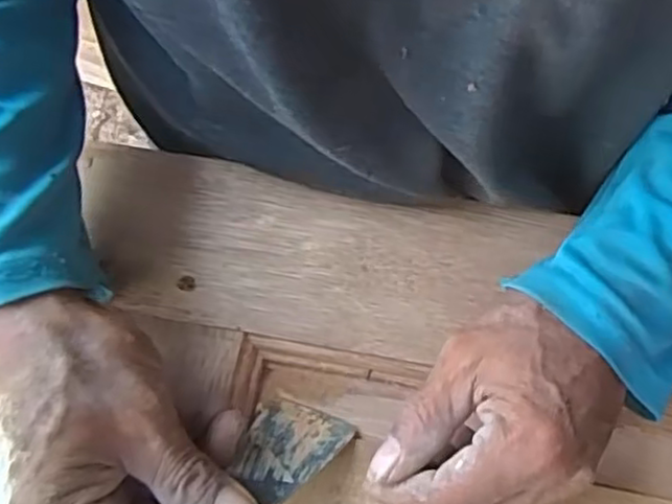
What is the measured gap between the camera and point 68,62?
0.376 metres

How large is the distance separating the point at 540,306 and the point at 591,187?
0.303 feet

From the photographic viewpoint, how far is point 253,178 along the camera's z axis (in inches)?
16.27

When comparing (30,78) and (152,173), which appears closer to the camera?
(30,78)

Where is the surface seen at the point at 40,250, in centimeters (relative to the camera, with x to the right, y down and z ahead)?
(-12.1, 0.0, 31.7)

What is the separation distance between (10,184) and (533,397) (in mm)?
232

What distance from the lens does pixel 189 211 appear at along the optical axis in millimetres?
414

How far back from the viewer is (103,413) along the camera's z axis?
296mm

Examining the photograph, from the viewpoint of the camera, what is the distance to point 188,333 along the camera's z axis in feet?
1.272

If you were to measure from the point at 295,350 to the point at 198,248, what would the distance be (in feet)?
0.254

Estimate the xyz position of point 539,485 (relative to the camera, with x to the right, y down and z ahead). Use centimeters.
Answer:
(8.3, 9.5, 28.7)

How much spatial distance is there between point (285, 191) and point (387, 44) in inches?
5.71

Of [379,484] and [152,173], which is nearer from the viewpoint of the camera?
[379,484]

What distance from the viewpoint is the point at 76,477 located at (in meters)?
0.292

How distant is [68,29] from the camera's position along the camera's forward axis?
37.4 centimetres

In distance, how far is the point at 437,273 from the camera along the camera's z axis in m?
0.380

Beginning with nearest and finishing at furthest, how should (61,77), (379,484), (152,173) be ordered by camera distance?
1. (379,484)
2. (61,77)
3. (152,173)

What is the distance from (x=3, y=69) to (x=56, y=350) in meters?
0.125

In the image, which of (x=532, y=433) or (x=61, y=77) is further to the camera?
(x=61, y=77)

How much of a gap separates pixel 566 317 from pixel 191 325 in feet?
0.635

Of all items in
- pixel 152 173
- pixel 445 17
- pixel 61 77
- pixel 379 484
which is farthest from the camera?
pixel 152 173

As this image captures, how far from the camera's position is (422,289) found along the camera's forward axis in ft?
1.243

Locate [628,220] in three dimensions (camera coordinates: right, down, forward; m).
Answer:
(0.127, -0.014, 0.306)
